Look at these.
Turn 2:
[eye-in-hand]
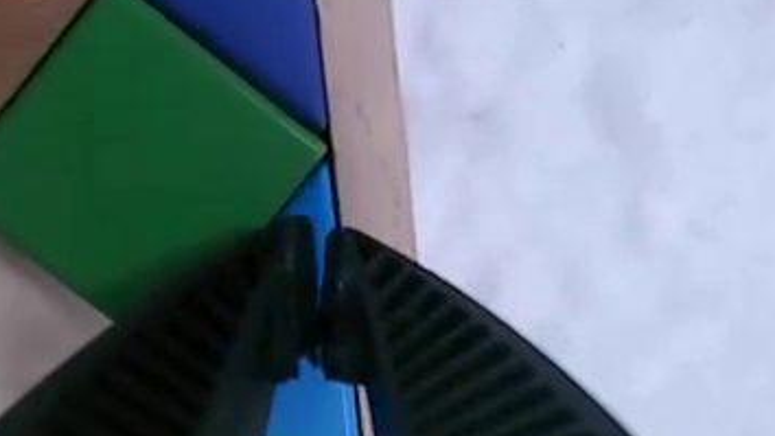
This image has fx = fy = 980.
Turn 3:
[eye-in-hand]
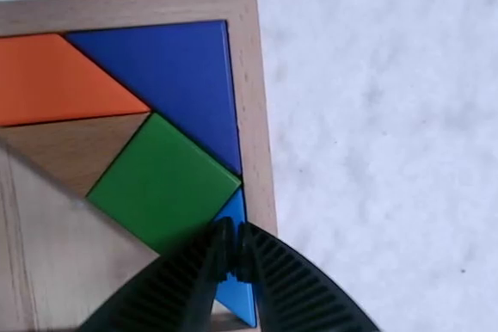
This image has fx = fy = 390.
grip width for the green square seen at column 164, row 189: 35 mm
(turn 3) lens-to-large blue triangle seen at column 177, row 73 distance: 125 mm
